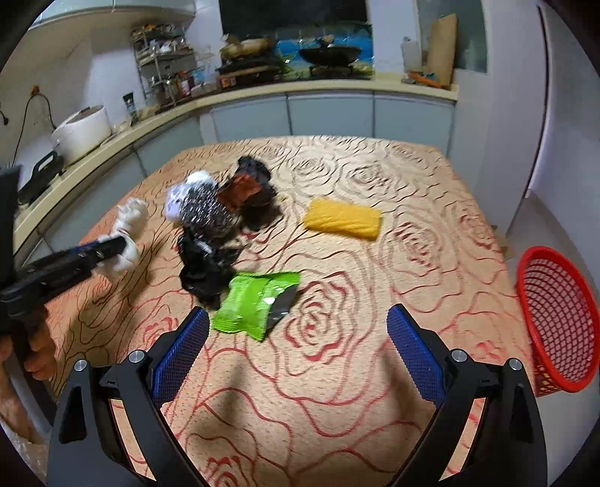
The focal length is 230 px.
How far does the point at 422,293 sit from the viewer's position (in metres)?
0.169

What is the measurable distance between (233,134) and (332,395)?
1.100 meters

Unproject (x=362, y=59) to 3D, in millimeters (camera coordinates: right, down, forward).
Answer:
(388, -1135, 1020)

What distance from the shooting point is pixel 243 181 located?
208 millimetres

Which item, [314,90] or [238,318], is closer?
[238,318]

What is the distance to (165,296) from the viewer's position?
0.195 metres

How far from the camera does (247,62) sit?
2.703 feet

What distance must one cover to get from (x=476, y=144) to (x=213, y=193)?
929 millimetres

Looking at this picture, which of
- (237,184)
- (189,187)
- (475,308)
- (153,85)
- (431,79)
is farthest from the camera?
(153,85)

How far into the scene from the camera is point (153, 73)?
2.763 ft

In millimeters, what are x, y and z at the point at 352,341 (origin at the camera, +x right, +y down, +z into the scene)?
(38, 67, 151)

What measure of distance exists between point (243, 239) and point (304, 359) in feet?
0.469

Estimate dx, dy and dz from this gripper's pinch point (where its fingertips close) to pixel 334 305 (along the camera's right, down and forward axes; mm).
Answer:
(27, 10, 45)

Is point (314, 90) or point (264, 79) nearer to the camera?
point (314, 90)

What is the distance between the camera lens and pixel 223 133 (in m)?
0.971

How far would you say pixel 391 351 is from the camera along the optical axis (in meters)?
0.140

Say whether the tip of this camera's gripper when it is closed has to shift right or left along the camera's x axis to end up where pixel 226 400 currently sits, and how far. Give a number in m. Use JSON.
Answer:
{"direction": "left", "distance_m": 0.050}

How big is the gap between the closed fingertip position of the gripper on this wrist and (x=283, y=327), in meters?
0.045

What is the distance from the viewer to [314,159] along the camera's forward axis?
375mm

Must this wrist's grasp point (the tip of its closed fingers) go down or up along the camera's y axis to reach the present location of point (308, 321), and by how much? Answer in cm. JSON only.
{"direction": "down", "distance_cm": 2.0}

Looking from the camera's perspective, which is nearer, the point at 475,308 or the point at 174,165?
the point at 475,308

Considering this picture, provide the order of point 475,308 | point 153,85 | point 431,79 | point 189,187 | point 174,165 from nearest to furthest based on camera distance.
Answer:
point 475,308
point 189,187
point 174,165
point 431,79
point 153,85

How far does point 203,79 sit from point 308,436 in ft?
5.374

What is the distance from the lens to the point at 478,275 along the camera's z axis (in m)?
0.171

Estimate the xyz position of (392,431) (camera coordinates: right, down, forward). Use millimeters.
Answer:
(58, 114, 98)

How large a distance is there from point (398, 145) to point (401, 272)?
0.337 m
